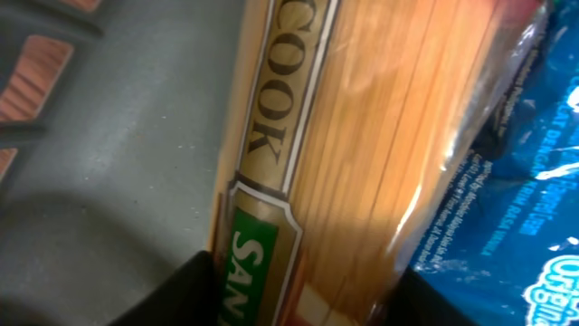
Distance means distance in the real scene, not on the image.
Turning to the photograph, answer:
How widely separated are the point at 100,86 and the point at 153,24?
1.02 inches

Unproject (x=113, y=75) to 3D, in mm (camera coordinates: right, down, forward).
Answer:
(-57, -28, 94)

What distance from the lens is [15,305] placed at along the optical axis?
120mm

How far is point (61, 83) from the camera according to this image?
8.4cm

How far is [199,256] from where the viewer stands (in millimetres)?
86

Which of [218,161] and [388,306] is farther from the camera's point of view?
[218,161]

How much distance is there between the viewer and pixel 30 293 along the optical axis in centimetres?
12.0

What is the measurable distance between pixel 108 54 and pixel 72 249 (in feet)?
0.256

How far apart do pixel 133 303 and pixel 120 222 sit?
36 mm

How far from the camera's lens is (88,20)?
0.254ft

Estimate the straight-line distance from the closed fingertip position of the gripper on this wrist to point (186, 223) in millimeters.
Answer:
44

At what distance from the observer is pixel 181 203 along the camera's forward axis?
110 mm

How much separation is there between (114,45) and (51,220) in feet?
0.234

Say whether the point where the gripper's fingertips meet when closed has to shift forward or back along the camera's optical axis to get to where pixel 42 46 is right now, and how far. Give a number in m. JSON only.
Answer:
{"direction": "back", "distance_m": 0.023}

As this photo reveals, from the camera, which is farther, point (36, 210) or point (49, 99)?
point (36, 210)

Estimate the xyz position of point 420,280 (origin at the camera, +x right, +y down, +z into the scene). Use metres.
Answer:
(0.033, 0.029, 0.074)

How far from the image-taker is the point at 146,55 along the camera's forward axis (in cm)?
9.5

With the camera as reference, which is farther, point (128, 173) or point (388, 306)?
point (128, 173)

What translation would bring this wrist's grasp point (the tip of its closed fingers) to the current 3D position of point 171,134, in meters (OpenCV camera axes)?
(-0.041, -0.044, 0.009)

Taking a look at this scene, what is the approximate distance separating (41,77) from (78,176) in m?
0.041

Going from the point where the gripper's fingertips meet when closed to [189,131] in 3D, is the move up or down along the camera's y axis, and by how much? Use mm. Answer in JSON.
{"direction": "up", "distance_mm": 45}

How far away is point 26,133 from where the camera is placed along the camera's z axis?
0.085 metres

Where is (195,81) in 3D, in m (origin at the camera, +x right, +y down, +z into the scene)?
(-0.032, -0.028, 0.100)

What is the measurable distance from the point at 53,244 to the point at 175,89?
8.0 cm

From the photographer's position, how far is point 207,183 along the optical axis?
108 mm
